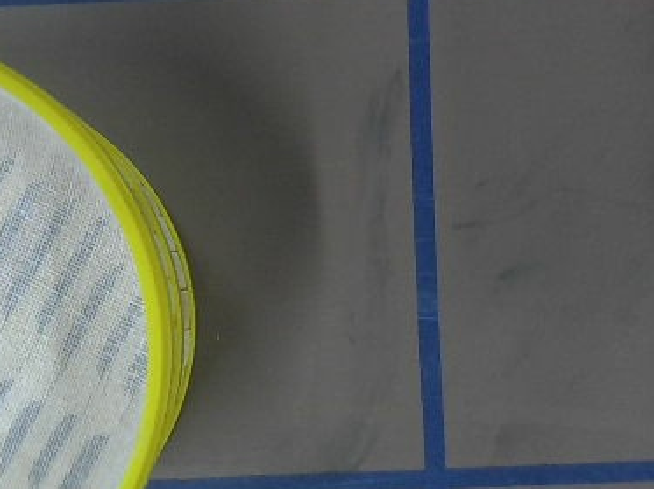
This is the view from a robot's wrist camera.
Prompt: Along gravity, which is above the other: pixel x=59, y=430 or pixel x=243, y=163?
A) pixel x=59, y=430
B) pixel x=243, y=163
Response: A

